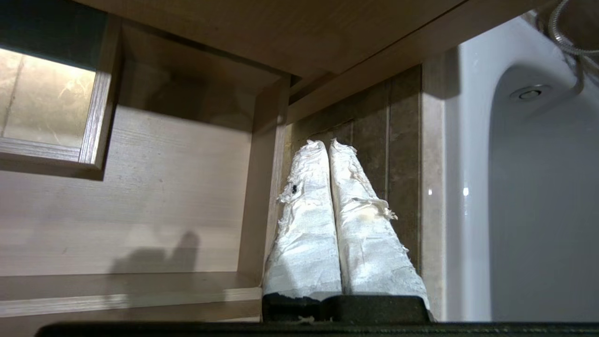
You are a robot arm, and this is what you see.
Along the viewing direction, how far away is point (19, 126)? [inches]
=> About 15.7 in.
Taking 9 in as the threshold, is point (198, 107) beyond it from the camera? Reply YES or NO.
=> YES.
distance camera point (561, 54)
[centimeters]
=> Looks like 61.6 cm.
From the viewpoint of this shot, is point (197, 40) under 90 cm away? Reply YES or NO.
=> YES.
